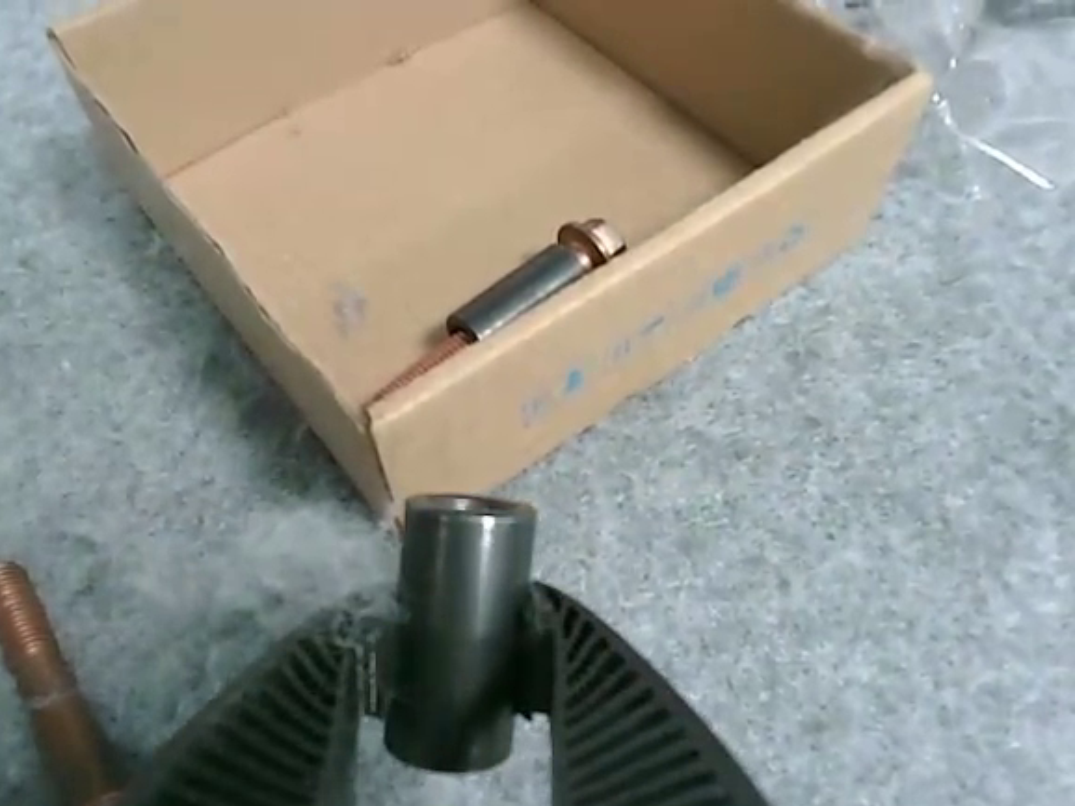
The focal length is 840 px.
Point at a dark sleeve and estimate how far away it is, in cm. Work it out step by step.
Pixel: (464, 540)
Edges: (444, 771), (473, 495)
Size in pixels = √((473 - 444)² + (771 - 495)²) = 278 px
Actual size ≈ 3.9 cm
Distance = focal length · actual size / size in pixels = 840 · 3.9 / 278 = 11.8 cm
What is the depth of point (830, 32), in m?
0.21
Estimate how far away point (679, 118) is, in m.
0.26
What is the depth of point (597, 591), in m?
0.18
